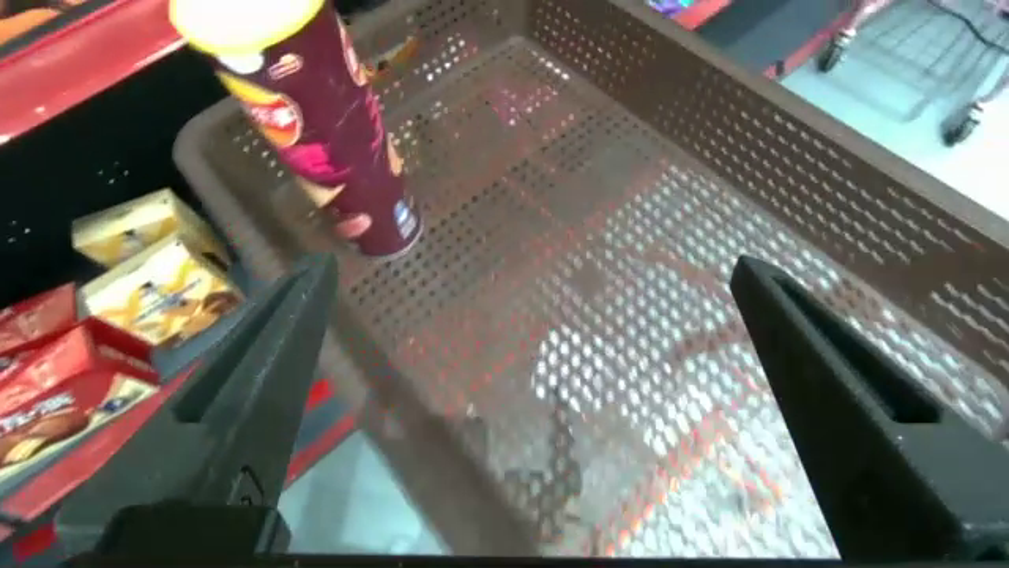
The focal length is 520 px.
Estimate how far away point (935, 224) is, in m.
0.327
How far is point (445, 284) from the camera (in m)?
0.415
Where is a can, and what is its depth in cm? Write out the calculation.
Position in the image: (323, 142)
Endpoints: (269, 140), (361, 66)
Size in the image = √((361 − 269)² + (140 − 66)²) = 118 px
Physical size ≈ 6.6 cm
Distance from the camera = focal length × physical size / size in the image = 520 × 6.6 / 118 = 29.1 cm
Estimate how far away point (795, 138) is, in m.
0.374
